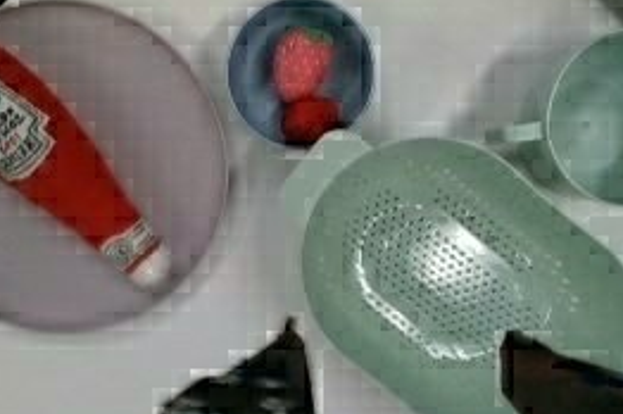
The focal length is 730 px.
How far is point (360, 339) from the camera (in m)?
0.52
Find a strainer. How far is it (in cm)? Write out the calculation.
Position in the image: (467, 272)
Endpoints: (383, 382), (542, 195)
Apparent size = √((542 - 383)² + (382 - 195)²) = 245 px
Actual size ≈ 16.7 cm
Distance = focal length · actual size / apparent size = 730 · 16.7 / 245 = 49.8 cm
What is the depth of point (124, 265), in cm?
54.0
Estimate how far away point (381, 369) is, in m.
0.52
